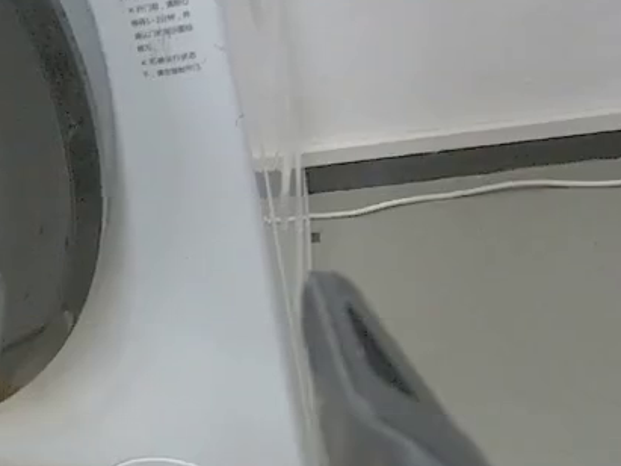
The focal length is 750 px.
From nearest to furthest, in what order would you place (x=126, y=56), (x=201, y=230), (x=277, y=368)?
1. (x=126, y=56)
2. (x=201, y=230)
3. (x=277, y=368)

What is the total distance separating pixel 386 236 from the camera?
969 mm

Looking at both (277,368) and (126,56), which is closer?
(126,56)

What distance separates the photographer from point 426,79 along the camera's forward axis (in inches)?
37.61

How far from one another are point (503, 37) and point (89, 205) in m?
0.693

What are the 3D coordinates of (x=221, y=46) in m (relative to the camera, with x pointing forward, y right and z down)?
(0.353, -0.042, -0.089)

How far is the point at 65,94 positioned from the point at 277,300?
7.60 inches

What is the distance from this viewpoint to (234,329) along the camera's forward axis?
463 millimetres

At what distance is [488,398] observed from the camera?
2.480 feet

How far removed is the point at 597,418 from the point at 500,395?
0.081m

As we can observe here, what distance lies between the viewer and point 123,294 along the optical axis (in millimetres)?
445

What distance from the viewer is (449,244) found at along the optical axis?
94.6 cm

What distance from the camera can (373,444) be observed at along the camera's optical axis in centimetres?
8.7

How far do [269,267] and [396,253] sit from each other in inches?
20.45

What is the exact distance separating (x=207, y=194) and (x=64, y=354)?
0.549ft

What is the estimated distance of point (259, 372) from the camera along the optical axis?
487mm

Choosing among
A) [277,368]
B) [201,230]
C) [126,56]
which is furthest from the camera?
[277,368]

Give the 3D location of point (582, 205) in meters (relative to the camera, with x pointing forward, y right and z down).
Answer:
(0.973, 0.313, -0.033)

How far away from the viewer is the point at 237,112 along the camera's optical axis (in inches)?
14.78

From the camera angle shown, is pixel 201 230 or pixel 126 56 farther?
pixel 201 230

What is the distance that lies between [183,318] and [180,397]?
2.98 inches

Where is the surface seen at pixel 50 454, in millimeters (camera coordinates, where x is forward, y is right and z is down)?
(544, -199, 172)
